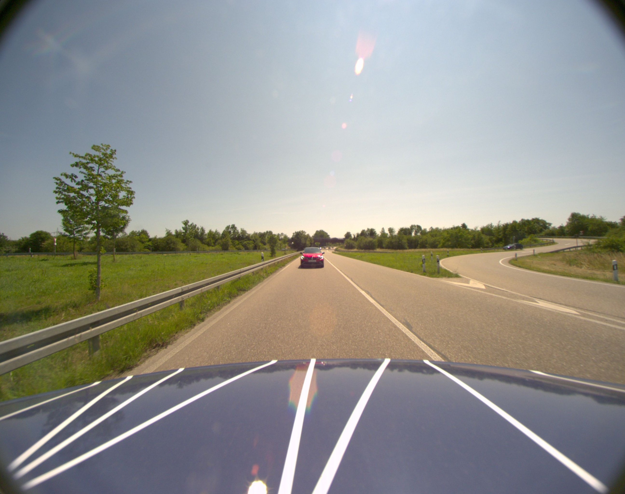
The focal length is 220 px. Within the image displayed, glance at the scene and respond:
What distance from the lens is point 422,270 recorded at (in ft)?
47.1

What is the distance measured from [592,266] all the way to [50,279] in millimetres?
35832

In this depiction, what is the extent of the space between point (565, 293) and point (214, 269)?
18308 millimetres

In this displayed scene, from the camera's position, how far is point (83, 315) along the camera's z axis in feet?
19.3

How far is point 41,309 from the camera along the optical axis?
647 cm

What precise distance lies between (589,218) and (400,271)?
10210 centimetres

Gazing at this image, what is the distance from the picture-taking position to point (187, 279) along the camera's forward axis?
12044 millimetres

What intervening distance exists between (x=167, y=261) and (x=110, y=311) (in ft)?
55.3

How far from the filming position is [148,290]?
9.29 m

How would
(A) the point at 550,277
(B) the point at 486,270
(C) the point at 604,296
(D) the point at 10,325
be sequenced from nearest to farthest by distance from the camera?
(D) the point at 10,325 < (C) the point at 604,296 < (A) the point at 550,277 < (B) the point at 486,270

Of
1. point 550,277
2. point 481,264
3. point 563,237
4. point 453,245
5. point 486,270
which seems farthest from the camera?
point 563,237

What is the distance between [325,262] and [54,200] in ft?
62.5

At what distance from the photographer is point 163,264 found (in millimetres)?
17137

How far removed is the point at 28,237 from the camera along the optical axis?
77.4 meters

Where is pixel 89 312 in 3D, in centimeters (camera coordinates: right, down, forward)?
(-615, 174, 602)

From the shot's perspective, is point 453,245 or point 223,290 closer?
point 223,290

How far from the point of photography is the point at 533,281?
10460 millimetres

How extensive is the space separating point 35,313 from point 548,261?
3906 cm

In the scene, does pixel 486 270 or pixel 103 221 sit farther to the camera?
pixel 486 270

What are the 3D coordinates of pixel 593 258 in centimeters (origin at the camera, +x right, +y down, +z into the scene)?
(2446, 82, 1916)

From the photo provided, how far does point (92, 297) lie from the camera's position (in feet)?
25.9

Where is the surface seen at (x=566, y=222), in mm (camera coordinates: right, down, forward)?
(91873, -9923, 79709)
